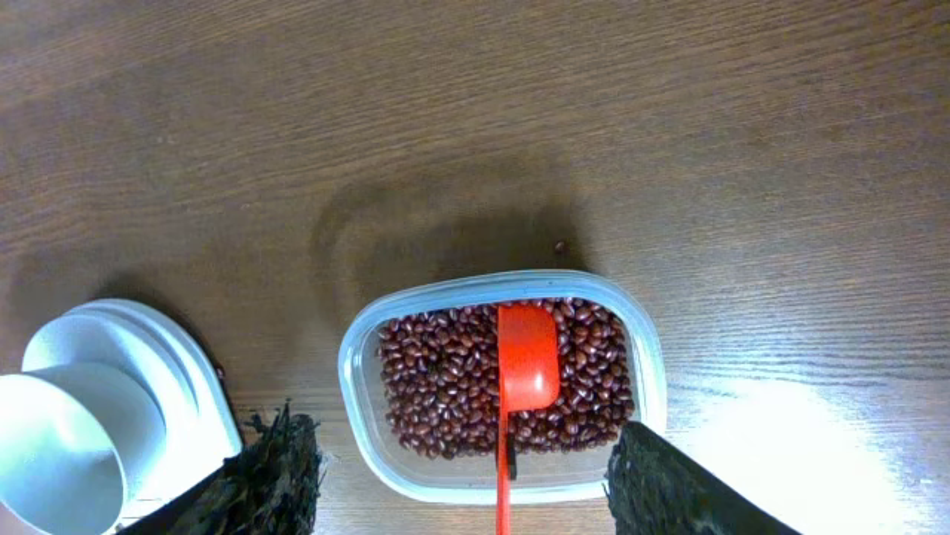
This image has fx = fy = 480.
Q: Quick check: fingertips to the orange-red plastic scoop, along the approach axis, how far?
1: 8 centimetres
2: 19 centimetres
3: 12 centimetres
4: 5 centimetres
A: 3: 12 centimetres
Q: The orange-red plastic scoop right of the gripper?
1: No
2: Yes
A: 2: Yes
